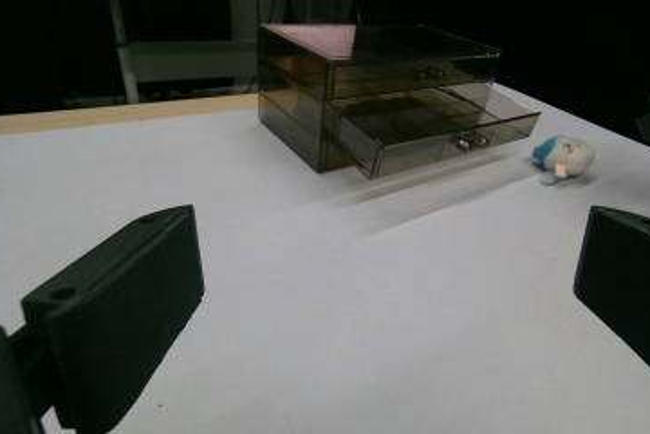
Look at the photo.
Not the length, the width: how wide is the small plush toy? I need it in cm.
=> 6.2
